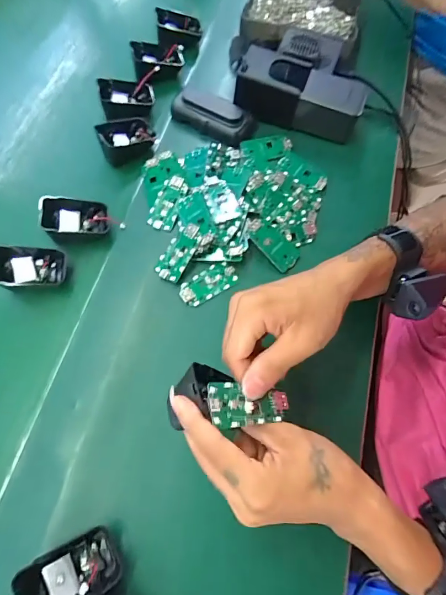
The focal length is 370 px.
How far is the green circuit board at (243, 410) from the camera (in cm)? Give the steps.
Edge pixels: (207, 406), (288, 404)
True span ≈ 5.9 cm
Span in the image = √((288 - 207)² + (406 - 404)²) = 81 px
Distance from the camera = focal length · true span / span in the image = 370 · 5.9 / 81 = 27.0 cm
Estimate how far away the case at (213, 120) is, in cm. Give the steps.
Edge pixels: (174, 98), (252, 133)
True span ≈ 10.8 cm
Span in the image = √((252 - 174)² + (133 - 98)²) = 85 px
Distance from the camera = focal length · true span / span in the image = 370 · 10.8 / 85 = 47.0 cm
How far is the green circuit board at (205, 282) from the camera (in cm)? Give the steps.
Edge pixels: (181, 299), (235, 268)
True span ≈ 6.7 cm
Span in the image = √((235 - 181)² + (299 - 268)²) = 62 px
Distance from the camera = focal length · true span / span in the image = 370 · 6.7 / 62 = 40.0 cm
